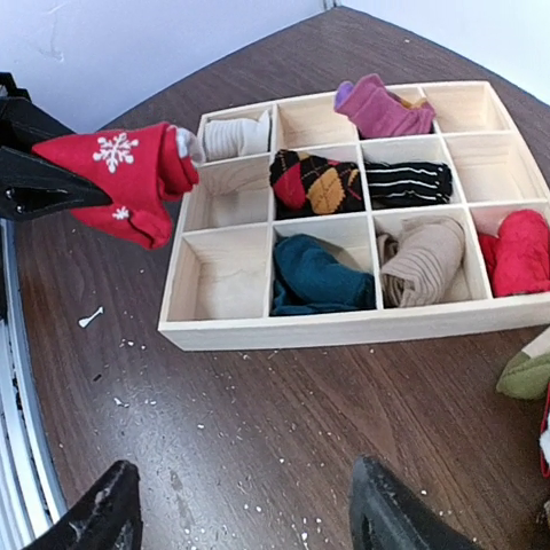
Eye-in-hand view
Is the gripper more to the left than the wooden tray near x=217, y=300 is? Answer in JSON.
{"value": false}
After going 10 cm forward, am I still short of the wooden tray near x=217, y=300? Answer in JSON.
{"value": true}
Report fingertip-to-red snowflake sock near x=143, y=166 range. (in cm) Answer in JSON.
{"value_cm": 15.2}
